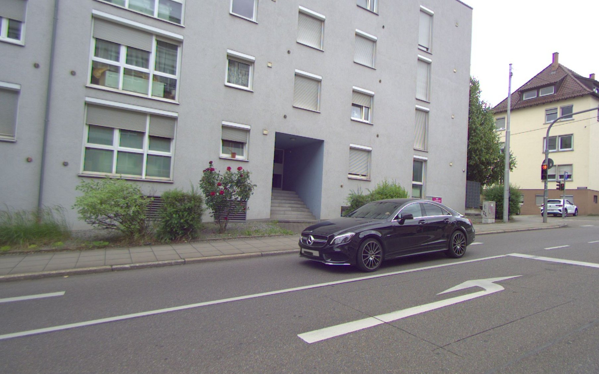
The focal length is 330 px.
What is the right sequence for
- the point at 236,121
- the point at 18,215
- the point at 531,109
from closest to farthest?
the point at 18,215
the point at 236,121
the point at 531,109

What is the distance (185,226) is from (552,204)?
32.0m

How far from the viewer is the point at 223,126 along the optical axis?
1282cm

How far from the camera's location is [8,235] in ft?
26.3

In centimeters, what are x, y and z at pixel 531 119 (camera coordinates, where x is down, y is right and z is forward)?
(-698, 2504, 3478)

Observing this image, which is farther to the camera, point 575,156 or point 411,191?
point 575,156

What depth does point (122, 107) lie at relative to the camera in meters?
11.1

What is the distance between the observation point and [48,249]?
25.5 ft

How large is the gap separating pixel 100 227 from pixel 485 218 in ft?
55.6

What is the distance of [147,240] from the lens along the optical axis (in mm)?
8944

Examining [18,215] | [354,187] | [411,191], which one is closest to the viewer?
[18,215]

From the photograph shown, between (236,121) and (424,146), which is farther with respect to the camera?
(424,146)

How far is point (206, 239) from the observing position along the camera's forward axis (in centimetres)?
927

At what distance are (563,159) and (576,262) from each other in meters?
32.7

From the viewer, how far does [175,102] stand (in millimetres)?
11764

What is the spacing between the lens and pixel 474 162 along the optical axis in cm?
2115

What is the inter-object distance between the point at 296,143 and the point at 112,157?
341 inches

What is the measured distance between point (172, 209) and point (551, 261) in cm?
938

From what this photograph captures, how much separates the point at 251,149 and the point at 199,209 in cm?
409

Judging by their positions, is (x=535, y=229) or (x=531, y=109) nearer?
(x=535, y=229)

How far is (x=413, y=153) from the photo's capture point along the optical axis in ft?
58.9

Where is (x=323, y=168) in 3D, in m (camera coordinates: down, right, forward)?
(-0.80, 1.08, 14.98)

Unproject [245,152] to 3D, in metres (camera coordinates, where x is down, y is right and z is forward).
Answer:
(-1.35, -2.19, 13.27)
